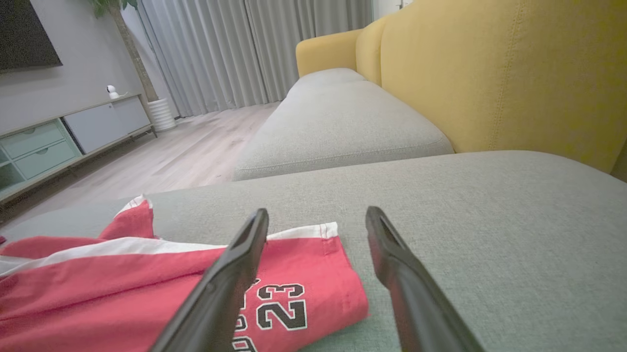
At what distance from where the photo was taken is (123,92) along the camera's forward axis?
2819mm

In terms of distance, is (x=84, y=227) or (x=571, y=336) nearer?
(x=571, y=336)

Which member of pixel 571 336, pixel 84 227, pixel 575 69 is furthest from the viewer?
pixel 575 69

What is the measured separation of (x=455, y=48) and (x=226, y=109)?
3.71 meters

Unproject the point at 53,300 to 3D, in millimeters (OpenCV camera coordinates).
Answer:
(-193, 91, 162)

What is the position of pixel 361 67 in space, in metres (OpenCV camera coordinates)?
(0.401, -0.907, 2.113)

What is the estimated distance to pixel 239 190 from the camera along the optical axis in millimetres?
381

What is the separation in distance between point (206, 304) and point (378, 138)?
1.841ft

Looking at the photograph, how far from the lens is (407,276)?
0.230ft

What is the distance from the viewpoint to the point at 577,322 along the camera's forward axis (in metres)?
0.14

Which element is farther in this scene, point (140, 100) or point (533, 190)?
point (140, 100)

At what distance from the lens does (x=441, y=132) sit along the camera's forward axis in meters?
0.60

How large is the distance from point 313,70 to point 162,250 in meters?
2.75

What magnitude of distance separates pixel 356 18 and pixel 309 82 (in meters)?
2.01

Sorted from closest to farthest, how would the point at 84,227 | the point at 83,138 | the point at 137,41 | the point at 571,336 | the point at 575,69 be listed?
the point at 571,336 → the point at 84,227 → the point at 575,69 → the point at 83,138 → the point at 137,41

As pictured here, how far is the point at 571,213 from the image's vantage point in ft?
0.74

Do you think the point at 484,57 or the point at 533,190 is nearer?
the point at 533,190

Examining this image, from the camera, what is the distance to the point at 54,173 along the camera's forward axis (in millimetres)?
1704

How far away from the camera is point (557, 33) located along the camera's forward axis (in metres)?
0.39

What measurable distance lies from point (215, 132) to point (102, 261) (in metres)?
2.58

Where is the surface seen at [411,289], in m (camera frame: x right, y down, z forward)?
(0.028, 0.032, 0.066)

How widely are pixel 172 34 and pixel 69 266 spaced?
4.17 meters

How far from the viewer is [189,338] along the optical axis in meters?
0.05
